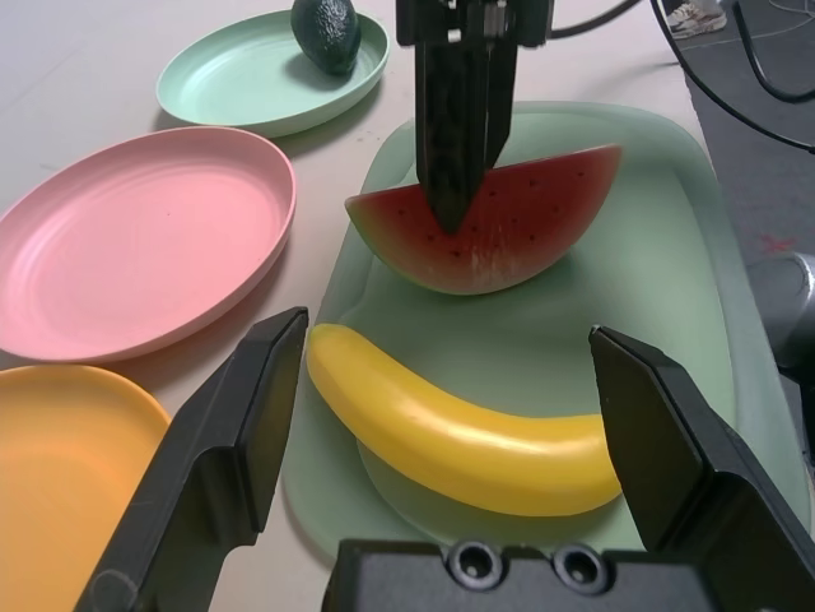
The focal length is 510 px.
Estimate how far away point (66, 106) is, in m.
0.473
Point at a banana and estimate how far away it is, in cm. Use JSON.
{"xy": [459, 441], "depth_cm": 18.0}
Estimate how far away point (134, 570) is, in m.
0.061
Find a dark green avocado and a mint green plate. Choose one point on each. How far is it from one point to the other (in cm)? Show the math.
Dark green avocado: pixel (326, 32), depth: about 41.6 cm
Mint green plate: pixel (243, 84), depth: about 44.9 cm
Gap across the image: about 8.4 cm
Depth gap = 44.9 - 41.6 = 3.3 cm
Distance = sqrt(gap across the image^2 + depth gap^2) = sqrt(8.4^2 + 3.3^2) = 9.0 cm
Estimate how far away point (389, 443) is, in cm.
18.8
